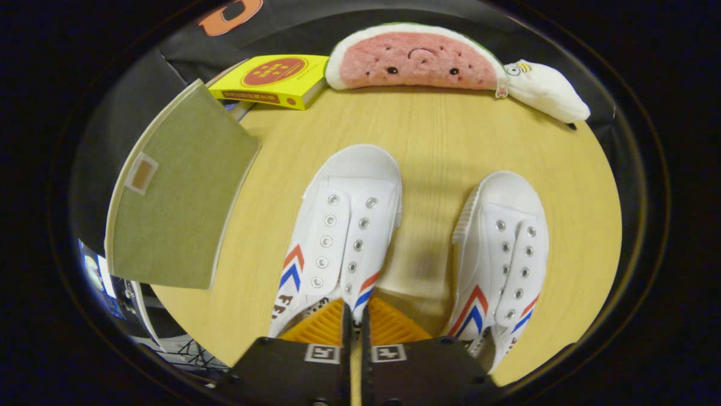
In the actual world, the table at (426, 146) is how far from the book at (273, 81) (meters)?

The distance is about 0.280 meters.

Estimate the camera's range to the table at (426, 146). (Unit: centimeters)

Roughly 20.2 centimeters from the viewpoint.

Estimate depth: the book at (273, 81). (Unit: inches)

9.4 inches or so.

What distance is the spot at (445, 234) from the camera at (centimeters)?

I'd say 15.8 centimeters.

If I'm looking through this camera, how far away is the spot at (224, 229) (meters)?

About 0.217 meters.

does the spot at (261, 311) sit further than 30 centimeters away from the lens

no

